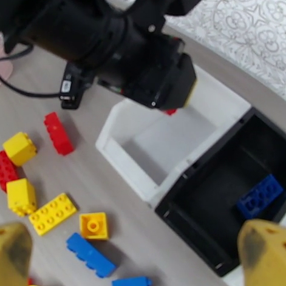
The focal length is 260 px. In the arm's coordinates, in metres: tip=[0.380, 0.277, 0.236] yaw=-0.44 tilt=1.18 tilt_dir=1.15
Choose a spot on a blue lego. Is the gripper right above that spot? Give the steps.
Blue lego: pixel (260, 195)
Spot straight below the gripper: (149, 275)
Error right in the picture ≈ 0.151 m
Error up in the picture ≈ 0.089 m
Picture right, in the arm's axes = (cos(yaw), sin(yaw)) = (cos(-0.44), sin(-0.44)) = (0.905, -0.426)
Picture up, in the arm's axes = (-sin(yaw), cos(yaw)) = (0.426, 0.905)
Move = error right × picture right + error up × picture up = 0.151 × (0.905, -0.426) + 0.089 × (0.426, 0.905) = (0.175, 0.016) m
Target = tip + move = (0.380, 0.277) + (0.175, 0.016) = (0.555, 0.293) m
Distance to move = √(0.175² + 0.016²) = 0.176 m
Lined up (within 0.02 m)? 0.176 ≥ 0.02, so no
